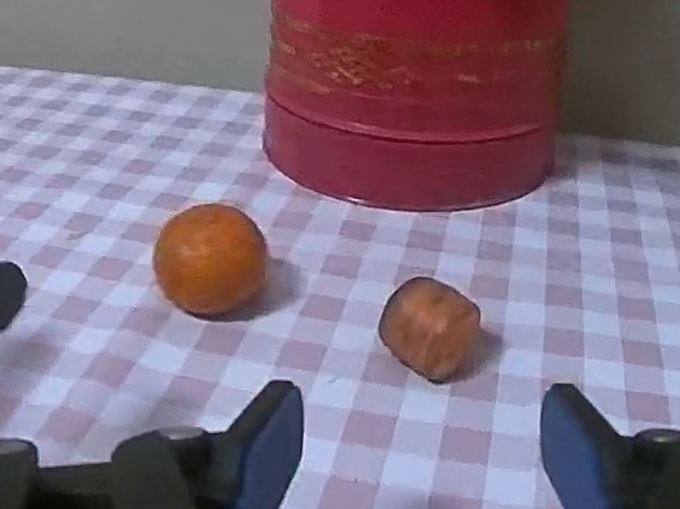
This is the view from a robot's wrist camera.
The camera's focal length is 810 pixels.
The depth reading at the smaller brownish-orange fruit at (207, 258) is 27.4 centimetres.
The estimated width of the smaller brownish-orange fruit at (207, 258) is 4.2 centimetres.
